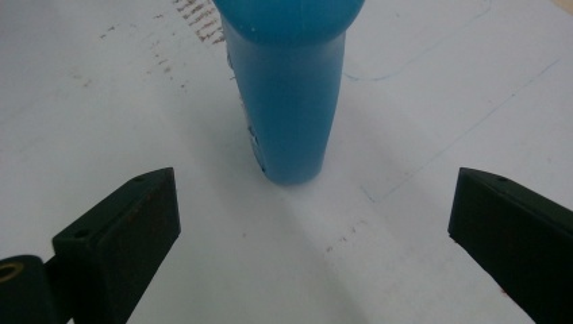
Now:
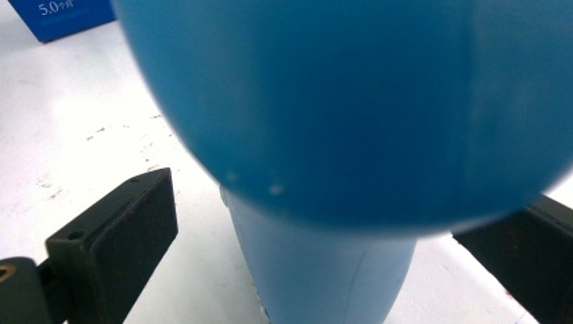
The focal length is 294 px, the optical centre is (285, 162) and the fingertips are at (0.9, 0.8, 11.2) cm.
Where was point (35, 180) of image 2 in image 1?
[67, 72]
